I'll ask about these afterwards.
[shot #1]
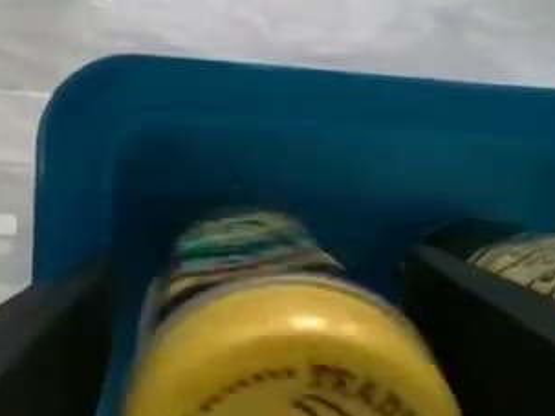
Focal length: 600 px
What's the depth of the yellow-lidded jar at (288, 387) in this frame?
around 7.0 centimetres
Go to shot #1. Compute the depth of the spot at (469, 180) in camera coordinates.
around 20.3 centimetres
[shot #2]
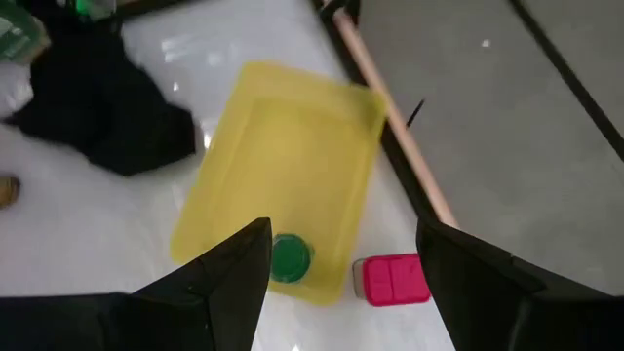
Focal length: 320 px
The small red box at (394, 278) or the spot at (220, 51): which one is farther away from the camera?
the spot at (220, 51)
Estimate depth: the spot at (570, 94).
around 144.3 centimetres
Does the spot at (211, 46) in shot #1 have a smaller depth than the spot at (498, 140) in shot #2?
yes
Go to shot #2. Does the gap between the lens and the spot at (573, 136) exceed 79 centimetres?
yes
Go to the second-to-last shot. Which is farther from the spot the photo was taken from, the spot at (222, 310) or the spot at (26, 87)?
the spot at (26, 87)
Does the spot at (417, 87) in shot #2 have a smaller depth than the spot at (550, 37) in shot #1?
no
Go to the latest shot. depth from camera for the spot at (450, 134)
around 137.1 centimetres
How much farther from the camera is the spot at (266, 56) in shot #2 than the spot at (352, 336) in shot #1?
40.1 centimetres
